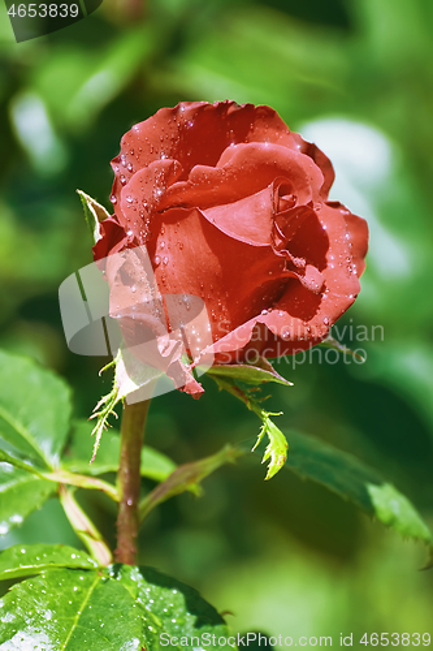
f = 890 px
[request] How wide is the red rose flower, for grasping purposes? Report lengths in centimetres. Round it.
[reply] approx. 8 centimeters
